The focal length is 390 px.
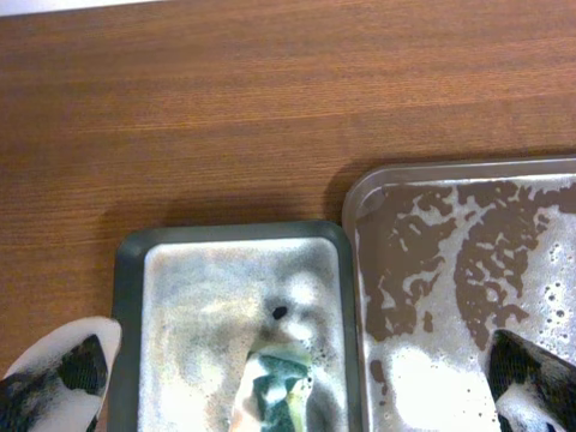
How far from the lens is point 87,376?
88mm

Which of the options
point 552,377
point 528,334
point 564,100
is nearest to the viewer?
point 552,377

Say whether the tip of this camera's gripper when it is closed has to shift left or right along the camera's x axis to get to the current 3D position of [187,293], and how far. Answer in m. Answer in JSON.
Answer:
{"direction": "left", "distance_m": 0.088}

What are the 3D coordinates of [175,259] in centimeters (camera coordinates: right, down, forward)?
(-9.9, 3.9, 34.7)

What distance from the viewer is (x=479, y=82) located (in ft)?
1.215

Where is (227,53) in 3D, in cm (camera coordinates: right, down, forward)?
(-6.1, -16.5, 39.6)

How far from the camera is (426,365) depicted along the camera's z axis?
0.316 metres

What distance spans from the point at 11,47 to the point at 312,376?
1.474ft

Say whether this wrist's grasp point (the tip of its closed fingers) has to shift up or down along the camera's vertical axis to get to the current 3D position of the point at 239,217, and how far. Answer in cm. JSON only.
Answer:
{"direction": "up", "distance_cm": 3.2}

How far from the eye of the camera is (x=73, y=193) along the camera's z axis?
1.220 ft

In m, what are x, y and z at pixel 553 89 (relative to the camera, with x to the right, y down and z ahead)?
(0.255, -0.122, 0.364)

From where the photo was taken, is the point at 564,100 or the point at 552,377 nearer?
the point at 552,377

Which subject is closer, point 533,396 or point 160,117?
point 533,396

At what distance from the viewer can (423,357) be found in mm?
318

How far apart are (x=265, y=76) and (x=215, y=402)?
302 mm

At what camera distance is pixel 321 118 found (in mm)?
373

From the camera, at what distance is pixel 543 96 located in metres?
0.363

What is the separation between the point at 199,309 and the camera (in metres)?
0.337

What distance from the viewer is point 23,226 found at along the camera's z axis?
368 millimetres

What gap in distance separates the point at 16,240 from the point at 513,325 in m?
0.448

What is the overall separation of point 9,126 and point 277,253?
300mm

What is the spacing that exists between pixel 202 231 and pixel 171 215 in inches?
1.57

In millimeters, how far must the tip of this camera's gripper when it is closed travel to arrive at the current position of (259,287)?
245

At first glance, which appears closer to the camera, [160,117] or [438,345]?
[438,345]

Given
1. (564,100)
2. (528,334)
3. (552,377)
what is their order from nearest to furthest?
1. (552,377)
2. (528,334)
3. (564,100)

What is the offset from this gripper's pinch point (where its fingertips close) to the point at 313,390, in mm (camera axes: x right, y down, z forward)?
(20, 109, 221)

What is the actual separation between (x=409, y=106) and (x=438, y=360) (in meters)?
0.231
